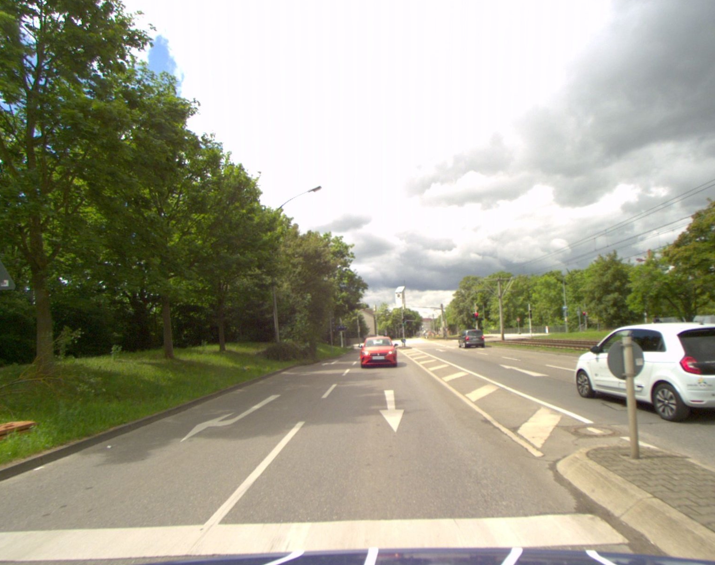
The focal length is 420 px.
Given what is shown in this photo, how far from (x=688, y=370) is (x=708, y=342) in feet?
1.53

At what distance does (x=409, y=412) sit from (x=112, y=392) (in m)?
7.17

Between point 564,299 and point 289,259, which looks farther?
point 564,299

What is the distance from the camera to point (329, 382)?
15.0 m

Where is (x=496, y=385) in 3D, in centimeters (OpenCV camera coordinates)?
(410, 304, 1209)

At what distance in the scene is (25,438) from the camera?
6.44 meters

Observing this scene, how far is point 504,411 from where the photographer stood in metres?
8.20

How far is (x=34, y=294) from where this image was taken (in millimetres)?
10270

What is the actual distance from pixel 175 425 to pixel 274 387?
18.8 feet

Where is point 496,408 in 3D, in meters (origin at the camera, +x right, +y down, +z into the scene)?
(2.92, 2.65, 8.55)

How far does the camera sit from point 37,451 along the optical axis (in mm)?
5922

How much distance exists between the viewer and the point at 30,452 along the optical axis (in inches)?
236

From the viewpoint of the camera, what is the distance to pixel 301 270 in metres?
26.7

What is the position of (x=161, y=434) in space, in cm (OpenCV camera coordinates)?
(-363, 283, 774)

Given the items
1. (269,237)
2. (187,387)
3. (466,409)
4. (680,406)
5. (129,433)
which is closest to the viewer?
(680,406)

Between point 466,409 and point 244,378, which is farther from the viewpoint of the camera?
point 244,378

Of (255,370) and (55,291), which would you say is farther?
(255,370)

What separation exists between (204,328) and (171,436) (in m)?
31.4

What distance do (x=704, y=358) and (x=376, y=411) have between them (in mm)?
5789

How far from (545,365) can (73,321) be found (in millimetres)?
22159

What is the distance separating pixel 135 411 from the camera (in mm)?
9588

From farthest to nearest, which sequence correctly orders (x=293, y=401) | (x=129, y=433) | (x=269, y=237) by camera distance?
(x=269, y=237), (x=293, y=401), (x=129, y=433)

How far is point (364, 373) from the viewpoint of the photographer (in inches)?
705
